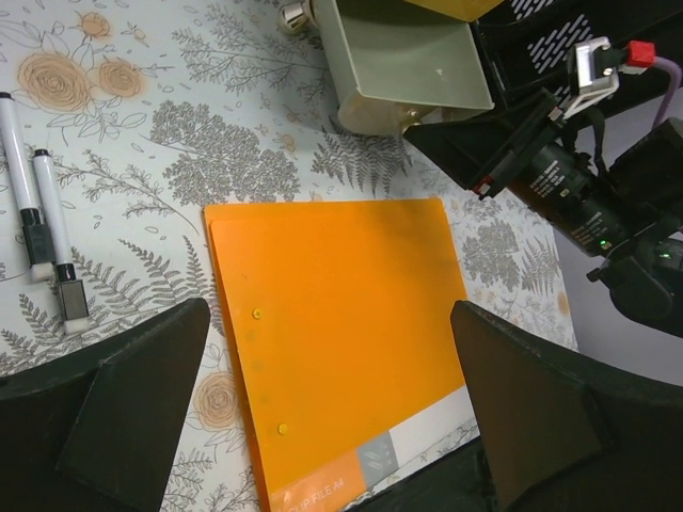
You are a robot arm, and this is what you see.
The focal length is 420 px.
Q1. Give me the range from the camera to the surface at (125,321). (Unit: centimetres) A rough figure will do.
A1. 27cm.

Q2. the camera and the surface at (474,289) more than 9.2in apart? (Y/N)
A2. Y.

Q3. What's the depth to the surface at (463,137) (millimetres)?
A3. 371mm.

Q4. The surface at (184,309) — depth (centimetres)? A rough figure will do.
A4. 13cm.

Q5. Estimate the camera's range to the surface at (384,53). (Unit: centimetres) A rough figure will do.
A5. 46cm.

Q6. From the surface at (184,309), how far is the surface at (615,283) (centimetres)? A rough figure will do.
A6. 35cm.

